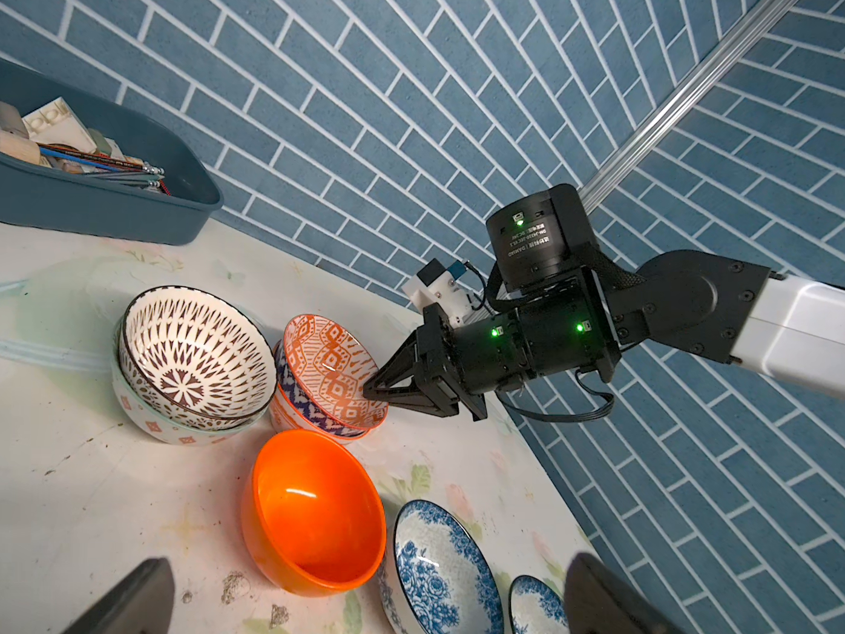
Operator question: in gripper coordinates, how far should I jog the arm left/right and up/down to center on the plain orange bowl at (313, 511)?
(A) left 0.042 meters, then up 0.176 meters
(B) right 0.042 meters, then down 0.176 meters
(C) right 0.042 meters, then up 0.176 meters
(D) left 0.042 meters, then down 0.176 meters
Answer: D
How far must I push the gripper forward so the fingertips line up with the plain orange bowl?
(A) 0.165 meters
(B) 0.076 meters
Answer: A
